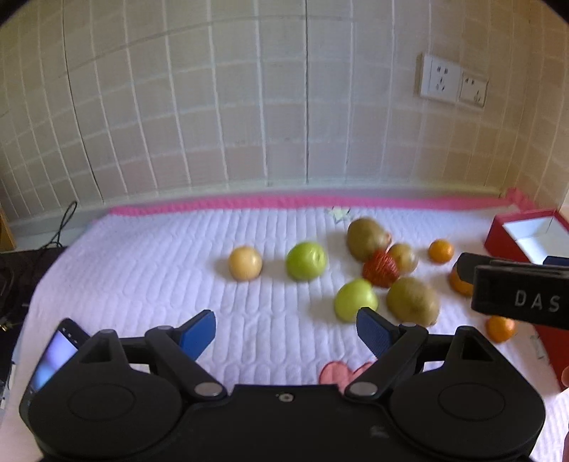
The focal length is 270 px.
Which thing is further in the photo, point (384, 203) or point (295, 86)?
point (384, 203)

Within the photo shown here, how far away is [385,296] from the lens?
31.0cm

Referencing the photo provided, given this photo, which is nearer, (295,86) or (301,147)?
(295,86)

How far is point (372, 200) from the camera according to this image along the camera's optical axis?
0.469 meters

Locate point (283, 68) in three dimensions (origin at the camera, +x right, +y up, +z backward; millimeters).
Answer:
(-6, 291, -346)

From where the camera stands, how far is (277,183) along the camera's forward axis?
48.9cm

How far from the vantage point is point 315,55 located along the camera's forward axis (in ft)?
1.092

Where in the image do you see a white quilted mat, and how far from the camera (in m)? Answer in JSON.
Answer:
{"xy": [142, 284], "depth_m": 0.302}

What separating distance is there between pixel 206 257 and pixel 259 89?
28.0 cm

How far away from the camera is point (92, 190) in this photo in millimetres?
453

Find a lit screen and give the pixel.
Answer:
(53, 355)

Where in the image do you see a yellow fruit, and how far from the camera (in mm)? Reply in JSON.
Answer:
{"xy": [244, 263], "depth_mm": 320}

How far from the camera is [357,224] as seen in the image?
0.358 meters

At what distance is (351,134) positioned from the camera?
0.430 meters

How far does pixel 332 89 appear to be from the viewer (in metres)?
0.372

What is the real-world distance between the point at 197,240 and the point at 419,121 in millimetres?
447

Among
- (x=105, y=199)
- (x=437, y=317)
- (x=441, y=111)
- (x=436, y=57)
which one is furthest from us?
(x=105, y=199)

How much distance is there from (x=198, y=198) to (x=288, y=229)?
0.192m

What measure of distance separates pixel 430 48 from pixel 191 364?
535 millimetres

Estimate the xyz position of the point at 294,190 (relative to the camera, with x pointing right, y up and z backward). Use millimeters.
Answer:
(13, 113, -481)
